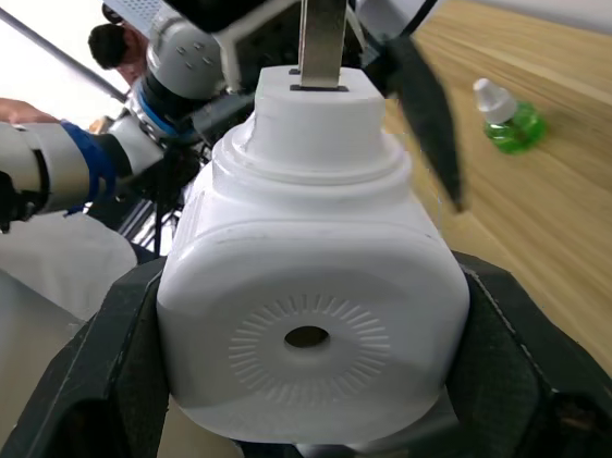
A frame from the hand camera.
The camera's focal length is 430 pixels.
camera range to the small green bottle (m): 0.376
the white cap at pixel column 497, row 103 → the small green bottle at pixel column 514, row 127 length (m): 0.028
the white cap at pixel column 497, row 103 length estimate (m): 0.044
